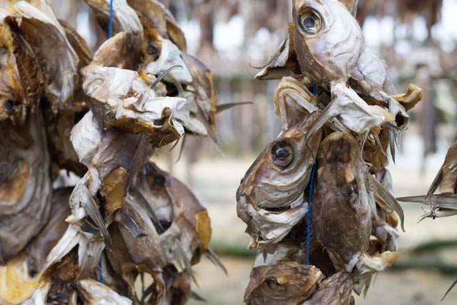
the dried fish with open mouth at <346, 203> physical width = 7.6cm.
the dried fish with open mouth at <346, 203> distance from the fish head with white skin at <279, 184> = 9.6cm.
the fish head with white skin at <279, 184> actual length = 18.9cm.
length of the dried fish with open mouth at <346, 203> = 19.1cm.
